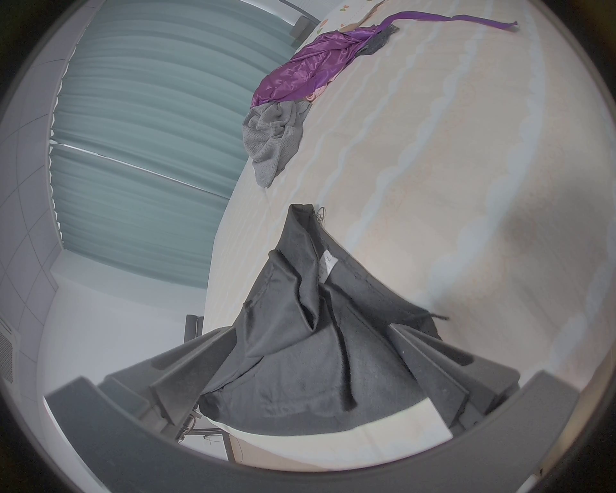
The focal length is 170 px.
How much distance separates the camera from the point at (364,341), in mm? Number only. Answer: 94
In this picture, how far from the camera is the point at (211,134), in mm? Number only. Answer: 1139
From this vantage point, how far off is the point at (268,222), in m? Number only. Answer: 0.318
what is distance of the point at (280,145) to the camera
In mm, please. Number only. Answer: 286
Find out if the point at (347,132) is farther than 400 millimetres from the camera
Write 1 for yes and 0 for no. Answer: 0
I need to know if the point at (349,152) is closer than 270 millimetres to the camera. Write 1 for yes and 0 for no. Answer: 1
